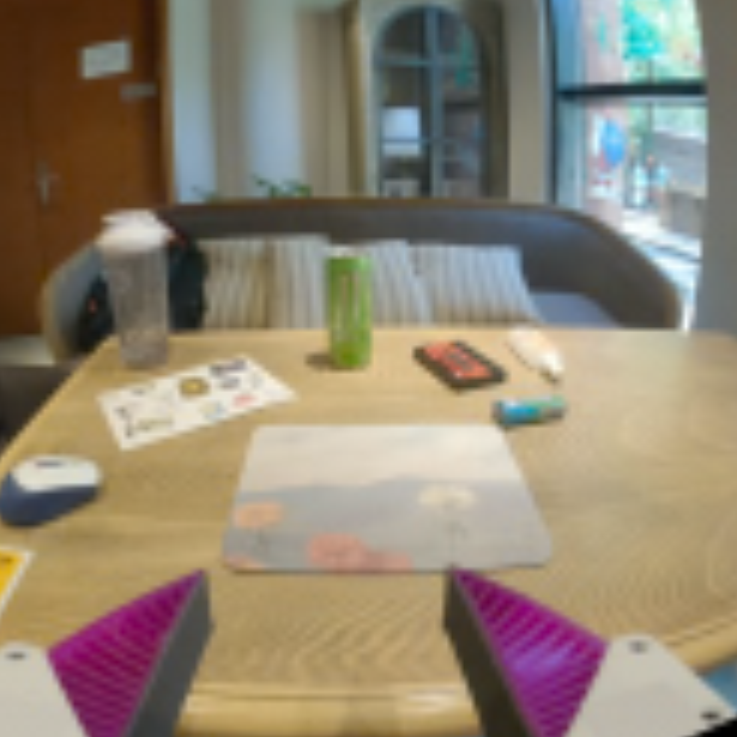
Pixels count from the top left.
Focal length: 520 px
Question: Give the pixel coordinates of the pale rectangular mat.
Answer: 392,494

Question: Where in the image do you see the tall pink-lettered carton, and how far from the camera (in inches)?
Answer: tall pink-lettered carton not visible

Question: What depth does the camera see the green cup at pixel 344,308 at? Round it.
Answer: 26 inches

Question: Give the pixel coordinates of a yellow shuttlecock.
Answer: not visible

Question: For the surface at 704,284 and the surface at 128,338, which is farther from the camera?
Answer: the surface at 704,284

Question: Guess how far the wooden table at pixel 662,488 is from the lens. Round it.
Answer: 17 inches

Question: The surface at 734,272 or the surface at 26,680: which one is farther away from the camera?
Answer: the surface at 734,272

